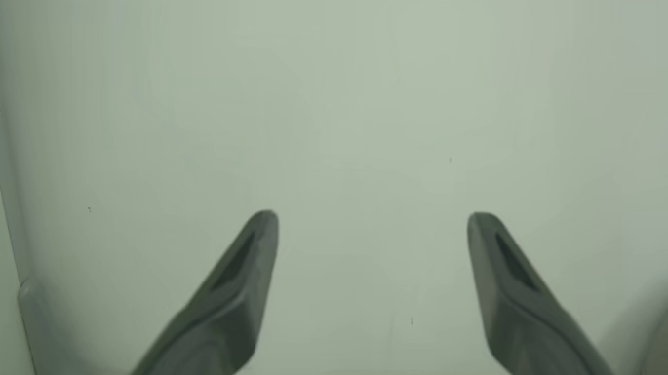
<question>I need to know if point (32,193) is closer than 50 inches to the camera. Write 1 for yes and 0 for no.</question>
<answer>1</answer>
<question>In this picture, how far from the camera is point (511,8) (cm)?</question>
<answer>That's 53.7 centimetres.</answer>
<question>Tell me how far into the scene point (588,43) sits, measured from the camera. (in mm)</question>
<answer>Estimated at 549 millimetres.</answer>
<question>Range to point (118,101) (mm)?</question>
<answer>It's 579 millimetres away.</answer>
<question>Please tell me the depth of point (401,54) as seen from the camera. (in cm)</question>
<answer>55.8 centimetres from the camera.</answer>
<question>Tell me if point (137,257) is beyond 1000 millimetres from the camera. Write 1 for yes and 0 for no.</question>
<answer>0</answer>
